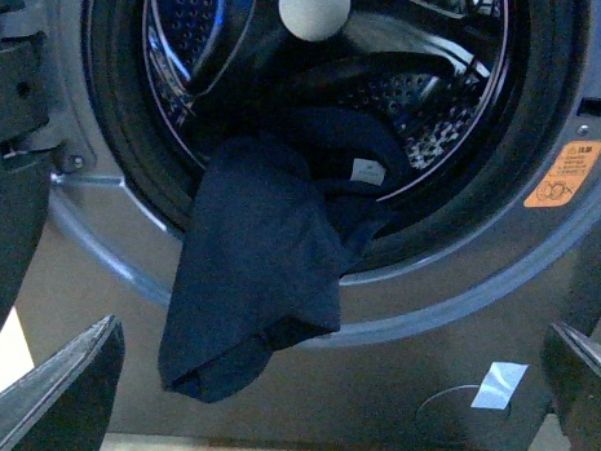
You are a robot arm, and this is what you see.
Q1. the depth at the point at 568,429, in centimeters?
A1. I'd say 9.2 cm.

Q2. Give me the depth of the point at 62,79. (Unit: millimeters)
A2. I'd estimate 369 mm.

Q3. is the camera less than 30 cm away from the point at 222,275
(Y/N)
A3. N

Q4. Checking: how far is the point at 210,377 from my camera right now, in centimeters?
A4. The depth is 39.7 cm.

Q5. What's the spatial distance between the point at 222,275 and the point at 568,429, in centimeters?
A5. Straight line: 36.0 cm.

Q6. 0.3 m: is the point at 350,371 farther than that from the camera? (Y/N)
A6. Y

